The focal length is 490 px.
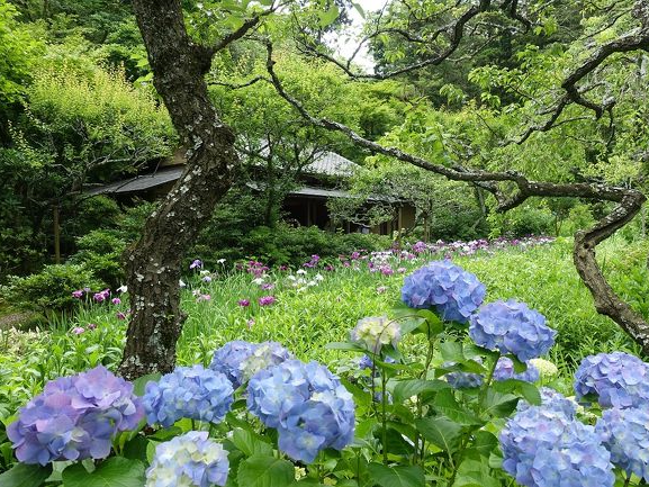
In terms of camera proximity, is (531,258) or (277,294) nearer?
(277,294)

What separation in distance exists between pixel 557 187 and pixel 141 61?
2234 millimetres

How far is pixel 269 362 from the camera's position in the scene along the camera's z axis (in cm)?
117

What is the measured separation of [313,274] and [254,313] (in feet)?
9.25

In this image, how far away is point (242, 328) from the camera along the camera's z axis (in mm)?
4722

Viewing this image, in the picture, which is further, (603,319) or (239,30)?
(603,319)

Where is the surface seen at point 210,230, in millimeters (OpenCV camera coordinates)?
(-2452, -291, 10653)

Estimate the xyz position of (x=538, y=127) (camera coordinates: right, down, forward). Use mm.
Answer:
(1522, -825, 3519)

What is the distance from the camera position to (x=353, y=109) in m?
11.7

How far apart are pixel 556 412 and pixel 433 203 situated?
47.4ft

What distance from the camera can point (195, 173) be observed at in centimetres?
197

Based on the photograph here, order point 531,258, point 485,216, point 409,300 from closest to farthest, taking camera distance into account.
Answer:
point 409,300
point 531,258
point 485,216

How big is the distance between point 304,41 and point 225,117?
7373mm

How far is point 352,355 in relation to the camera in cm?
364

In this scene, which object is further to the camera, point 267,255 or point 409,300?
point 267,255

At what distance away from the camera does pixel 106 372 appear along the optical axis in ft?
2.95

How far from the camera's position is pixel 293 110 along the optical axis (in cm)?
1086

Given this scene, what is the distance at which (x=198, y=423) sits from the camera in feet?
3.81

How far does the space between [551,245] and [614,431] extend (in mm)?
11951

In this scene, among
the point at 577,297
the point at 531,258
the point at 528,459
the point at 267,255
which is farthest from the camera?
the point at 267,255

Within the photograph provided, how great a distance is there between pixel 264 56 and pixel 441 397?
42.6ft

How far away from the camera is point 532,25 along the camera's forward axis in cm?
365

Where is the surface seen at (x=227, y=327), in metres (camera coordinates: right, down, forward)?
(-0.90, 0.79, 4.62)
